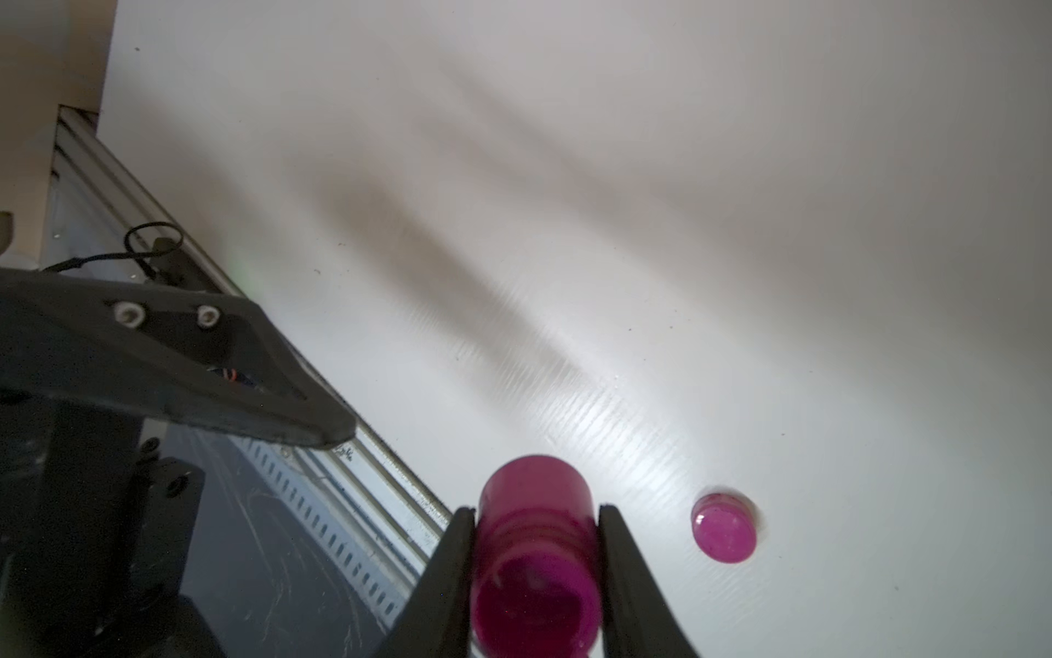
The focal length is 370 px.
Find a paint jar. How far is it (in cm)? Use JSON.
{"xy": [535, 579], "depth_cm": 7.7}
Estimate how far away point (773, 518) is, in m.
0.206
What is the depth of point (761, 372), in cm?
19.8
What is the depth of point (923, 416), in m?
0.177
